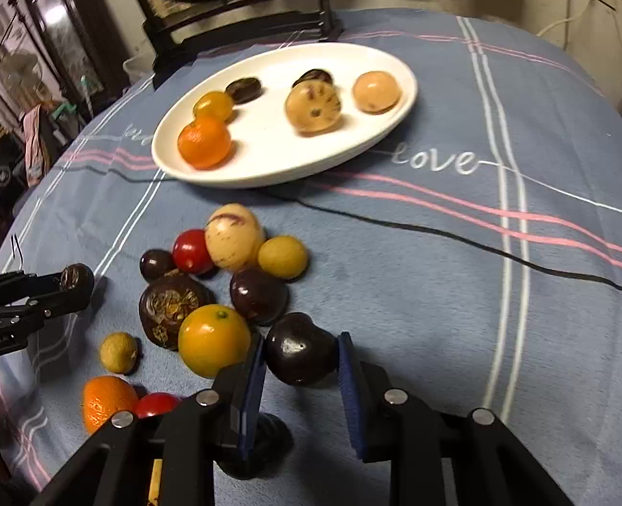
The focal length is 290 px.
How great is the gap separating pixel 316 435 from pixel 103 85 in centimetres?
183.5

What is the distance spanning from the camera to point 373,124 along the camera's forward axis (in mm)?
226

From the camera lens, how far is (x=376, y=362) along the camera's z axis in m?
0.135

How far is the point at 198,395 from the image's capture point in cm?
7.4

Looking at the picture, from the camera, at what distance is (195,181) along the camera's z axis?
0.192 m

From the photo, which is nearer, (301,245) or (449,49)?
(301,245)

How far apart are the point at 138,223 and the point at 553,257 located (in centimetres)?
32.5

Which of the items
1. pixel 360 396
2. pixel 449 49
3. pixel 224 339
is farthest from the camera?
pixel 449 49

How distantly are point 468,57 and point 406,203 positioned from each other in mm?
271

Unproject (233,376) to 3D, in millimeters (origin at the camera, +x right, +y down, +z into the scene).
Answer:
(-25, 40, 87)

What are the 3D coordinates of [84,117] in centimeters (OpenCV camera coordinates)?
(-145.3, -90.2, 132.4)

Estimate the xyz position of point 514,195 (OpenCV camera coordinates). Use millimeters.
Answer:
(137, -40, 161)

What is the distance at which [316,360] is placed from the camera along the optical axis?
0.109 m

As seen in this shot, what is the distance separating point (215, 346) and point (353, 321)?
72 mm

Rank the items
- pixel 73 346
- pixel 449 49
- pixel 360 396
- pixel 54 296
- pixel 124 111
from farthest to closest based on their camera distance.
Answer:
pixel 124 111 > pixel 449 49 > pixel 73 346 > pixel 54 296 > pixel 360 396

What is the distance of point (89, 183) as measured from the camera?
0.301m

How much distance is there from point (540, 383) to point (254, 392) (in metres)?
0.141

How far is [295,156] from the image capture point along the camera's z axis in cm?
22.4

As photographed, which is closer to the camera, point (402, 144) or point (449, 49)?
point (402, 144)

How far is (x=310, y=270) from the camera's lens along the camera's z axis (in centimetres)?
17.3

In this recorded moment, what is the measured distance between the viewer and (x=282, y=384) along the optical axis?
0.138 metres

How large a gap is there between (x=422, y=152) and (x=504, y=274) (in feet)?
0.366

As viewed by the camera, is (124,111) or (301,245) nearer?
(301,245)
